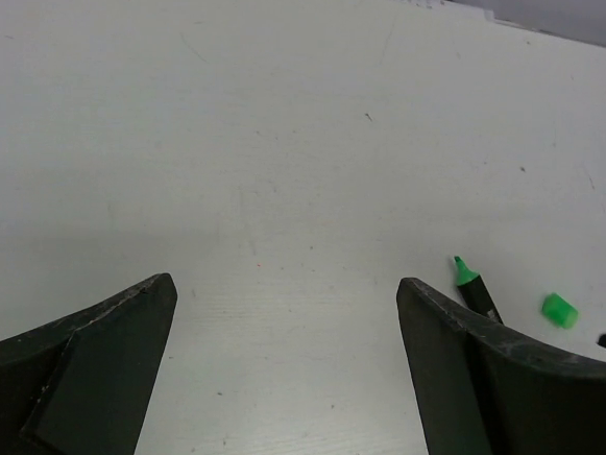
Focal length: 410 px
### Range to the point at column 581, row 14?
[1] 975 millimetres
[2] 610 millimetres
[2]

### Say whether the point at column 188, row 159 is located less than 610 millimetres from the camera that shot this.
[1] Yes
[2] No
[1]

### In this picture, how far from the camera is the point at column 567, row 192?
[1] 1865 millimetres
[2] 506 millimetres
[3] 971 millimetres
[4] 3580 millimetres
[2]

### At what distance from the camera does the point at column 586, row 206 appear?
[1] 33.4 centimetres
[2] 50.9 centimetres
[2]

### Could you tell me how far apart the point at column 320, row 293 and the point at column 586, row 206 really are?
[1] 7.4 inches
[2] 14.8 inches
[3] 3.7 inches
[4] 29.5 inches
[2]

